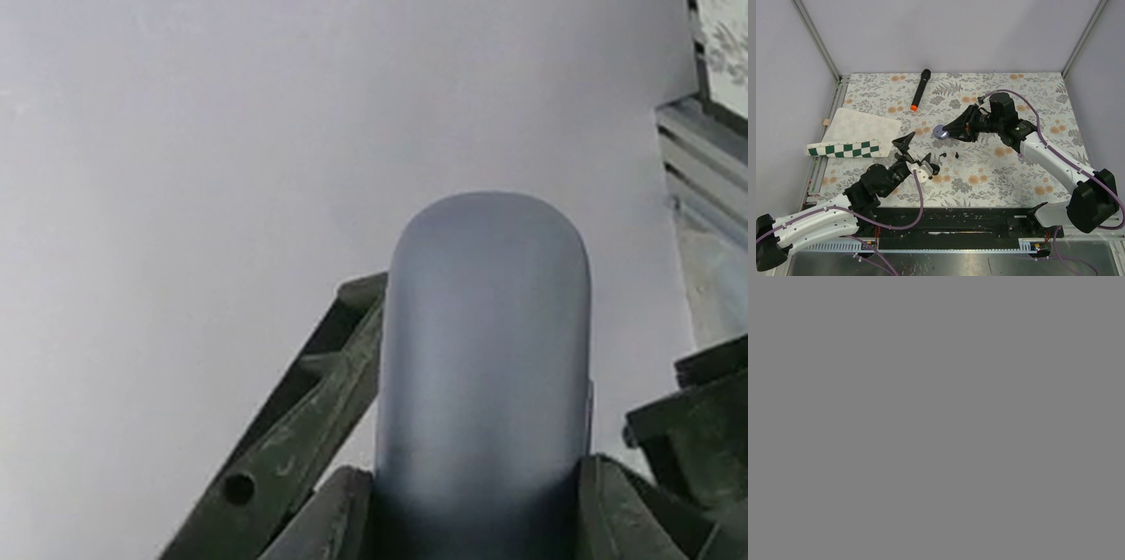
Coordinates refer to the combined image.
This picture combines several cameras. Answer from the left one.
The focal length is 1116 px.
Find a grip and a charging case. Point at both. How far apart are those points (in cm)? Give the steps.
Grip: at (479, 546), depth: about 13.6 cm
Charging case: at (484, 409), depth: about 13.6 cm
Offset across the image: about 1.7 cm
Depth offset = 13.6 - 13.6 = 0.0 cm
Straight-line distance = sqrt(offset across the image^2 + depth offset^2) = sqrt(1.7^2 + 0.0^2) = 1.7 cm
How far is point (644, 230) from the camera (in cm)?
84.1
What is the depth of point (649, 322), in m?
0.882
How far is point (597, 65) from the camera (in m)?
0.770
